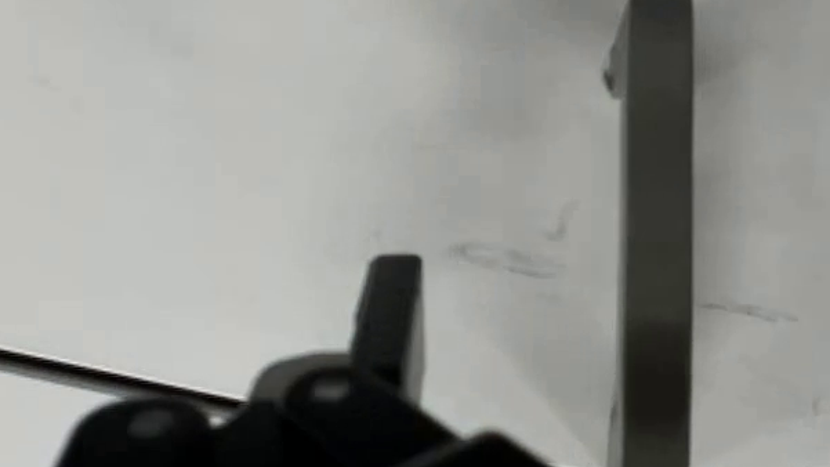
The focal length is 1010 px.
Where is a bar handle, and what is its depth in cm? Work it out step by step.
Position in the image: (658, 242)
Endpoints: (622, 241), (692, 241)
Size in the image = 692 − 622 = 70 px
True size ≈ 1.2 cm
Depth = focal length × true size ÷ size in the image = 1010 × 1.2 ÷ 70 = 17.3 cm
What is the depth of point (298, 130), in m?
0.21
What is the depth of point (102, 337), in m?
0.20
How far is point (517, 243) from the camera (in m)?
0.21
